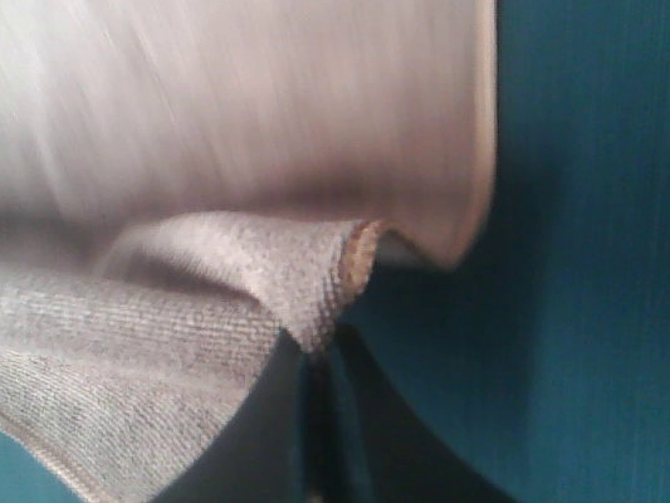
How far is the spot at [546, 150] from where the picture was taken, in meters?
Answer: ~0.163 meters
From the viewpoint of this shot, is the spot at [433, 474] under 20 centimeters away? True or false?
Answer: true
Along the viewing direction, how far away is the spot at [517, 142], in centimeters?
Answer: ~16.6 centimeters
